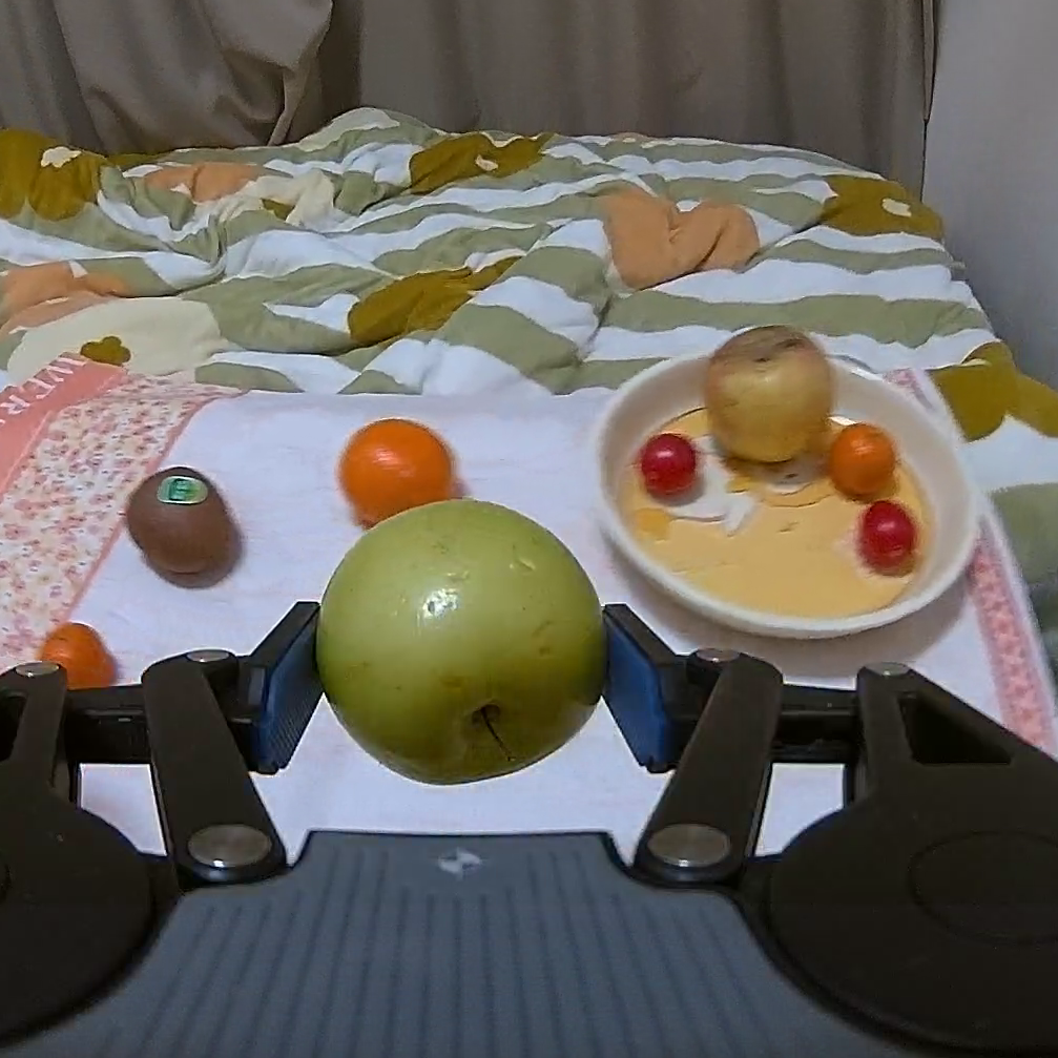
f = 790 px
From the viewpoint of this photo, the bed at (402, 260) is 1.019 m away.
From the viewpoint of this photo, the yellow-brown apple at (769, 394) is 0.360 m away.
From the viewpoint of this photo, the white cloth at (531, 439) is 0.438 m away.
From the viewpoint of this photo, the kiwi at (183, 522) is 0.367 m away.
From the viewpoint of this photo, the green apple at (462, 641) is 0.113 m away.
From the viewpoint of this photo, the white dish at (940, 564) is 0.309 m away.
